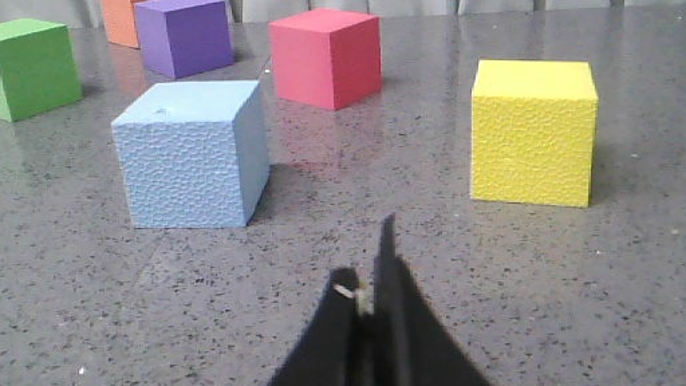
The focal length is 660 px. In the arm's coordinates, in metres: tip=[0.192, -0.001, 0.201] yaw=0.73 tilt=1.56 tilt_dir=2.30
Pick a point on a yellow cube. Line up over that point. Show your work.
Yellow cube: pixel (532, 133)
Spot straight below the gripper: below the picture
Error right in the picture ≈ 0.077 m
Error up in the picture ≈ 0.212 m
Picture right, in the arm's axes = (cos(yaw), sin(yaw)) = (cos(0.73), sin(0.73)) = (0.745, 0.667)
Picture up, in the arm's axes = (-sin(yaw), cos(yaw)) = (-0.667, 0.745)
Move = error right * picture right + error up * picture up = 0.077 * (0.745, 0.667) + 0.212 * (-0.667, 0.745) = (-0.084, 0.209) m
Goal = tip + move = (0.192, -0.001) + (-0.084, 0.209) = (0.108, 0.208) m
Distance to move = sqrt((-0.084)^2 + 0.209^2) = 0.225 m
Lined up already (within 0.02 m)? 0.225 >= 0.02, so no
